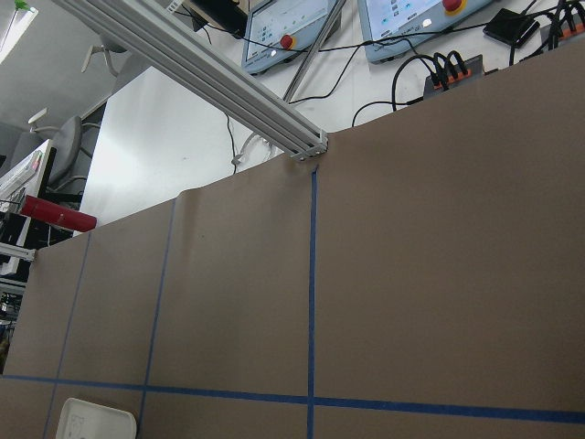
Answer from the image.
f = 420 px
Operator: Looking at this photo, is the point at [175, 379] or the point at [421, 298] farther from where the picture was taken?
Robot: The point at [175, 379].
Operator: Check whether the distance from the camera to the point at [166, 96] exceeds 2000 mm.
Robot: No.
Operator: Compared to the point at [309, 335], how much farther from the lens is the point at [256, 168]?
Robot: Around 192 mm.
